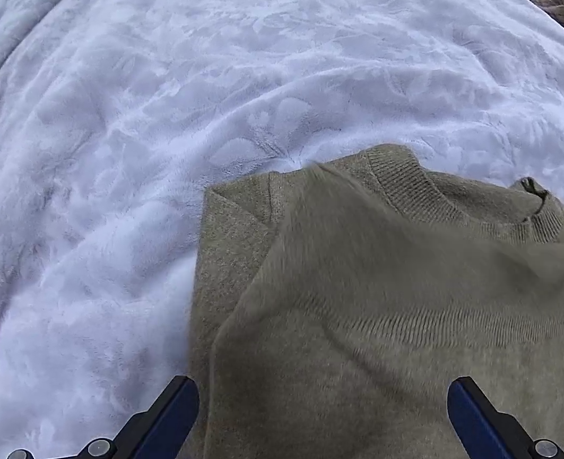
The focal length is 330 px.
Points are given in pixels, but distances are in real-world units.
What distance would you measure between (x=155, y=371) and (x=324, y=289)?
11.9cm

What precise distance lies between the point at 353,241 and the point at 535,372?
0.163m

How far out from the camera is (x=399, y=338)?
175 mm

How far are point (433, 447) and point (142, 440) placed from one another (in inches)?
6.67

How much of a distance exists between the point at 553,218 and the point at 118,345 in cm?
33.3

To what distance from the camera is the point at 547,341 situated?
0.560 ft

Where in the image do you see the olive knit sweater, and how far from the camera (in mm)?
(417, 350), 171 mm

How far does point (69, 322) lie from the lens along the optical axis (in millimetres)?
192

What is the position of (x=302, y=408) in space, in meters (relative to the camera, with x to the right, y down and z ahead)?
(0.010, 0.099, 0.163)

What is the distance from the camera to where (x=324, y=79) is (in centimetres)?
23.7

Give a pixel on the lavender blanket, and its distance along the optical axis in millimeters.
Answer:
[107,138], 243 millimeters

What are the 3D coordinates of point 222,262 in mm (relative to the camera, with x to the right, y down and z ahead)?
(-37, 20, 201)

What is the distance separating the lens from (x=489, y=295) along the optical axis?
0.181 m

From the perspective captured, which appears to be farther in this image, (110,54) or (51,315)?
(110,54)

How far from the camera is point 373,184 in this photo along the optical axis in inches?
8.25

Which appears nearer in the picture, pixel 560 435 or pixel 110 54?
pixel 560 435

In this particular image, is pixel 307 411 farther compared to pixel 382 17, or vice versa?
pixel 382 17

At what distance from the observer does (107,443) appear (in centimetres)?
6.7

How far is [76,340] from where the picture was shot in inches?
7.36
